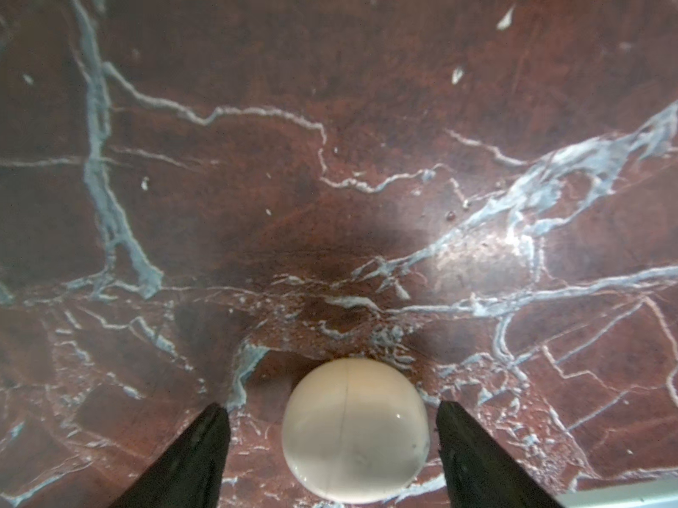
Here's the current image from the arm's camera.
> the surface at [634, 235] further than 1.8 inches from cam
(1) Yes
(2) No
1
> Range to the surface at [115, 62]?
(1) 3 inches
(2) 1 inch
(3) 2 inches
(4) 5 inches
1
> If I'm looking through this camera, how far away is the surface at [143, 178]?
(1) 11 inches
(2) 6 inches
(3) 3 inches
3
